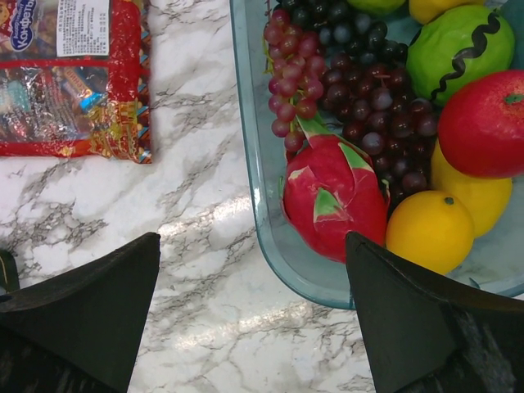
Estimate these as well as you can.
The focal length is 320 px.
> If this photo were flipped top-to-bottom, on which side would the fruit container at (494, 266) appear, right or left?
Right
> Which side of the snack packet at (75, 55) do I nudge, left or right, so it ends up closer to the middle of the image?
Left
